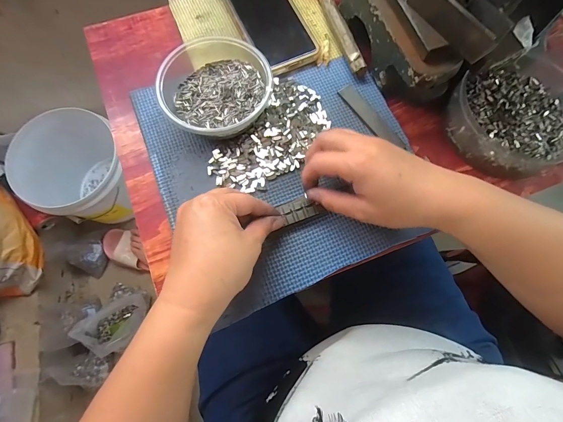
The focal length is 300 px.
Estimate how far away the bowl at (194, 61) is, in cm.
32.3
